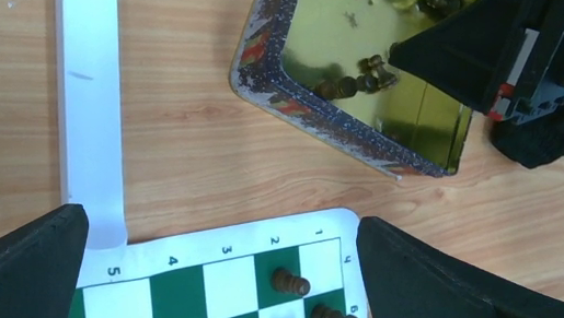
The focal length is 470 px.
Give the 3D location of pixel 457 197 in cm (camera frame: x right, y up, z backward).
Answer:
(15.1, -3.4, -43.5)

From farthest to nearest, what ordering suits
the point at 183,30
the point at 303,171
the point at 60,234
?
the point at 303,171 > the point at 183,30 > the point at 60,234

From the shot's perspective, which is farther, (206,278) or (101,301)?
(206,278)

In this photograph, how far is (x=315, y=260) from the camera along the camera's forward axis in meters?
0.340

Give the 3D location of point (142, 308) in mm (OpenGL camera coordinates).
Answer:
(-81, -87, -264)

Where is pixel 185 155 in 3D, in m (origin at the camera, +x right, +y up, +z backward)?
(-0.060, 0.002, -0.285)

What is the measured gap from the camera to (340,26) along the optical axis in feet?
1.178

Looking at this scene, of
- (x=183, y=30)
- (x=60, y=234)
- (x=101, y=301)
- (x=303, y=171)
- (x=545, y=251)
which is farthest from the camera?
(x=545, y=251)

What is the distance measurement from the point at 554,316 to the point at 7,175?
0.775ft

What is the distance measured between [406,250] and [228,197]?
0.652ft

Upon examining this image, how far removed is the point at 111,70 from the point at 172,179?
2.95 inches

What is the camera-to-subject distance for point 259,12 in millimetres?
305

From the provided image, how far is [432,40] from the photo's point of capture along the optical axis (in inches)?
11.95

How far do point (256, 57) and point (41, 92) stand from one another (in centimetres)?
12.3

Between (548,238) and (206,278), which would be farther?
(548,238)

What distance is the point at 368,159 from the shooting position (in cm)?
35.8

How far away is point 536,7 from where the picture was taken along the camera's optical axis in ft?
0.815

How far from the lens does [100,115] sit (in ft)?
0.778

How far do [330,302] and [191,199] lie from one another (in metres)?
0.133

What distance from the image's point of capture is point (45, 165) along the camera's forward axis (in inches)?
9.35

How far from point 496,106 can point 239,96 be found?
0.487ft

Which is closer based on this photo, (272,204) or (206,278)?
(206,278)

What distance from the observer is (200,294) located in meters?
0.286
